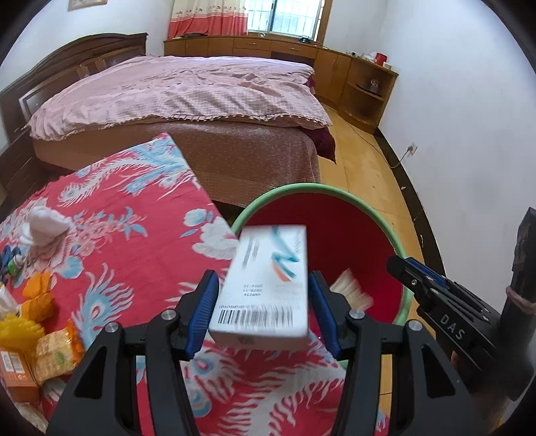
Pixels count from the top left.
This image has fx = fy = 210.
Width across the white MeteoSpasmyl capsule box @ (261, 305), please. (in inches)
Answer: To grasp the white MeteoSpasmyl capsule box @ (261, 305), the gripper must open about 1.8 inches.
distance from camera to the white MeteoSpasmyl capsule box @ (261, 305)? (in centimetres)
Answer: The white MeteoSpasmyl capsule box @ (261, 305) appears at a camera distance of 9.9 centimetres.
